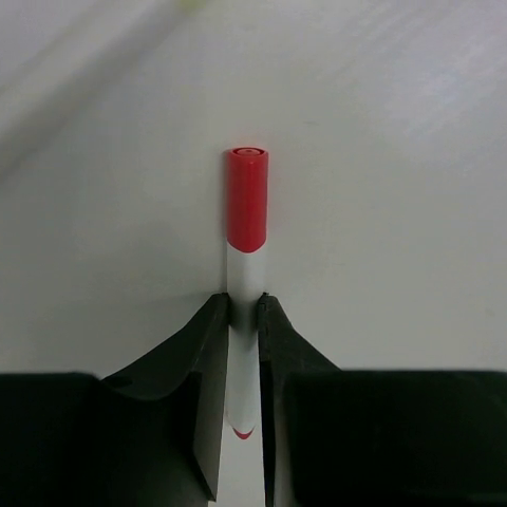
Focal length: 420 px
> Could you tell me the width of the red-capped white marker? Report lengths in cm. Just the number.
1.2
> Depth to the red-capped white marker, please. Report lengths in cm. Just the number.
11.8
